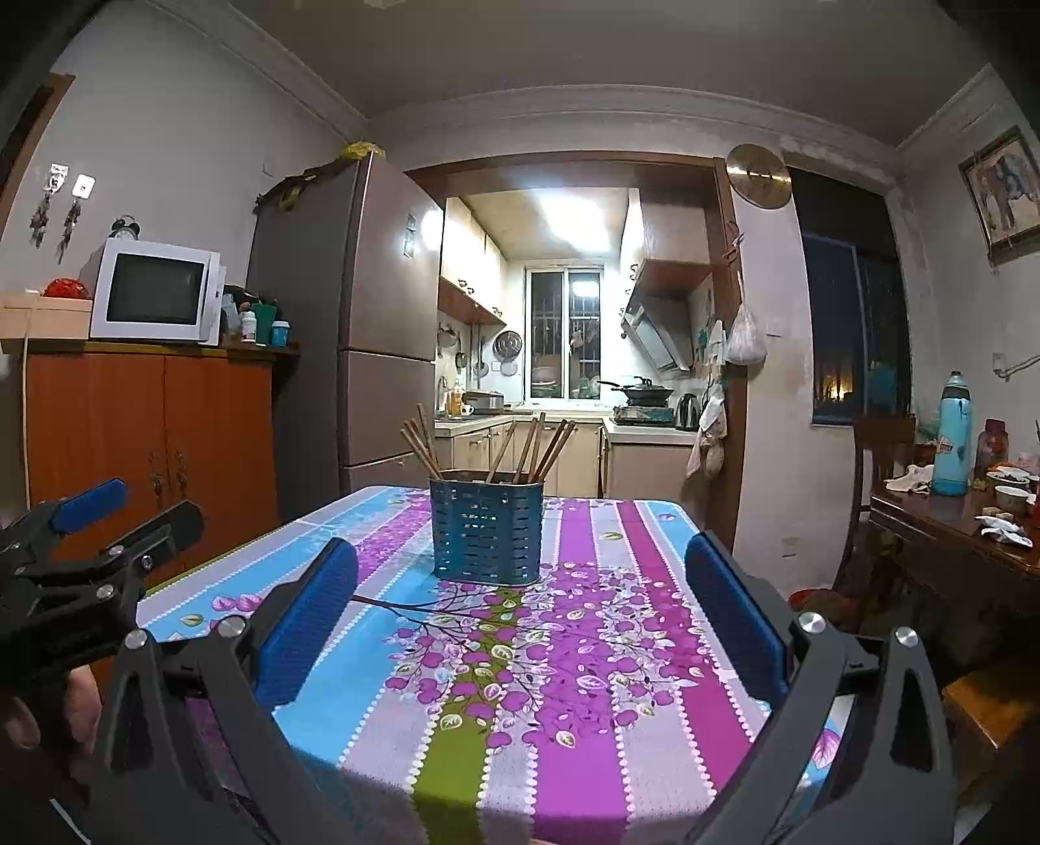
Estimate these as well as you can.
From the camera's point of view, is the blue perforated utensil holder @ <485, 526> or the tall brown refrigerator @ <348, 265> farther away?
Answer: The tall brown refrigerator sits farther back.
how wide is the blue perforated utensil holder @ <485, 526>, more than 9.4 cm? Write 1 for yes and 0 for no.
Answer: 1
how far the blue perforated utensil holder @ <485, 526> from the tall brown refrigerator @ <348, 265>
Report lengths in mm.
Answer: Straight line: 979 mm.
